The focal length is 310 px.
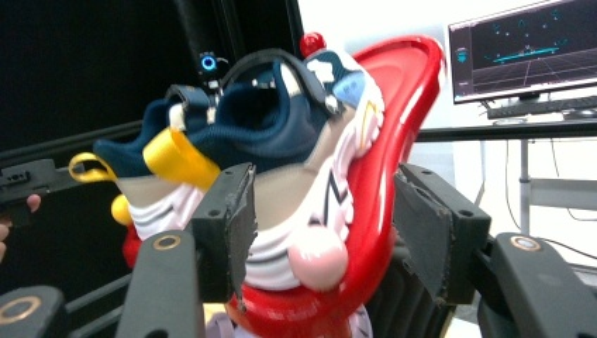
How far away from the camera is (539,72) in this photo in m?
1.267

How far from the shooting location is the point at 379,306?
343 millimetres

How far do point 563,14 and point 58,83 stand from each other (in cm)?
184.5

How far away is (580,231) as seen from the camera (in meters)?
1.575

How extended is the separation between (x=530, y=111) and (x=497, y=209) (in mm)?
858

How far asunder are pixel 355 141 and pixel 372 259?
0.260ft

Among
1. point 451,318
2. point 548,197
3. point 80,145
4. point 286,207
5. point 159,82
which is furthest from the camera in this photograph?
point 548,197

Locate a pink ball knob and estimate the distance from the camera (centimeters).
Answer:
[318,258], 14.7 centimeters

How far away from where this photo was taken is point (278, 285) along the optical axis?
166 mm

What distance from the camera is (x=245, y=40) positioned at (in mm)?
1479

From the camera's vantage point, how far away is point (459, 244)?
0.072 meters

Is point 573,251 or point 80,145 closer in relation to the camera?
point 80,145

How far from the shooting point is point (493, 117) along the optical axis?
1.328 meters

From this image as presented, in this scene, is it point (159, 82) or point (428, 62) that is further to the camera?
point (159, 82)

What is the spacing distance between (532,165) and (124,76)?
1.785 m

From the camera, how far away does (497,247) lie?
2.59 inches

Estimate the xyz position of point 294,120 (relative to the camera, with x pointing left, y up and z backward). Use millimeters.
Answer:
(2, 29, -183)

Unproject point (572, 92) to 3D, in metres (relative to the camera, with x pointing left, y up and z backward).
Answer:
(-1.124, 0.311, -1.244)
